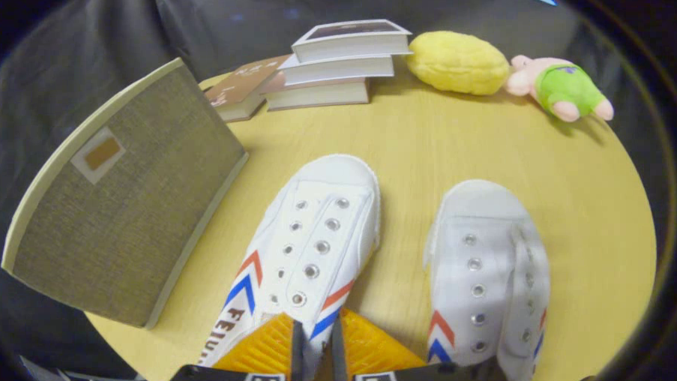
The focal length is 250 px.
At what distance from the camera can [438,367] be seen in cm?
6.1

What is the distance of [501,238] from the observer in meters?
0.13

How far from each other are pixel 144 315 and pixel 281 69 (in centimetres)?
41.4

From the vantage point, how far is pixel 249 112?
379mm

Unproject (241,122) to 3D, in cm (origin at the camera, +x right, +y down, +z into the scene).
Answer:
(-16.3, -13.8, 38.7)

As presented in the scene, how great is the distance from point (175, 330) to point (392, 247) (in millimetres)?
235

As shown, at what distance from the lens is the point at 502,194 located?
0.15 metres

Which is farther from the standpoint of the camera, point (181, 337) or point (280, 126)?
point (280, 126)

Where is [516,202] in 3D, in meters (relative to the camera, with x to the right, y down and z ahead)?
(0.131, 0.005, 0.146)

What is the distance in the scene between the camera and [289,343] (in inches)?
3.60

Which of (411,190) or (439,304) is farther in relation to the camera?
(411,190)

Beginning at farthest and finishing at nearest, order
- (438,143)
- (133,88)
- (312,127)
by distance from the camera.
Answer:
(312,127) → (438,143) → (133,88)

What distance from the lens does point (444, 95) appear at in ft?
1.09

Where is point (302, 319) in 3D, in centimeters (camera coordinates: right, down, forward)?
(-1.9, 8.0, 11.6)

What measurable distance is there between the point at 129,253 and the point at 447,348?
0.26m

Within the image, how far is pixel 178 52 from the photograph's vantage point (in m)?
0.69

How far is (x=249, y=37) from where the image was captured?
664mm

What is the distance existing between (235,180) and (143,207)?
130mm

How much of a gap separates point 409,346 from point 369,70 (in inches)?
14.58

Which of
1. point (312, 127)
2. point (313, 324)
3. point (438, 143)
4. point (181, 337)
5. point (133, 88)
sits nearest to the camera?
point (313, 324)

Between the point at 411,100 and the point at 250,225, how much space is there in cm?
29.4

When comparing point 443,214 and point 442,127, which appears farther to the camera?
point 442,127

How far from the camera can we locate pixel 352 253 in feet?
0.45
